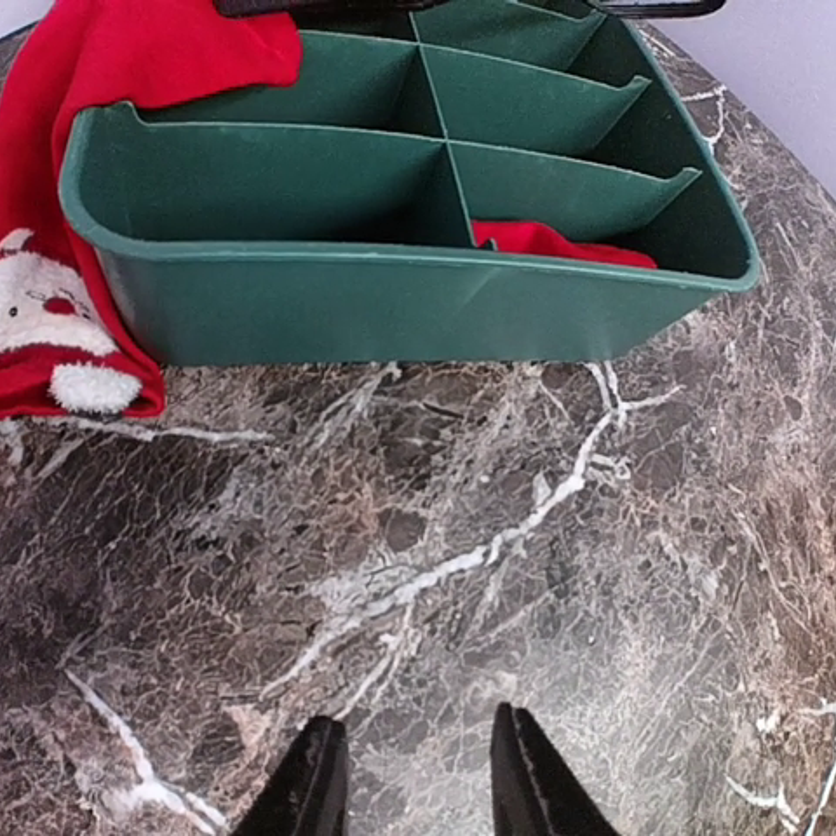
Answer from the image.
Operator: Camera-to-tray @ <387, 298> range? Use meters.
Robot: 0.170 m.
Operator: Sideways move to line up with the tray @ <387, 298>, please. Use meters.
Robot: Left by 0.008 m.
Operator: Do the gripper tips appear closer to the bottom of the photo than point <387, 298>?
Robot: Yes.
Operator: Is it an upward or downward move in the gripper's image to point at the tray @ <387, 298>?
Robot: Up.
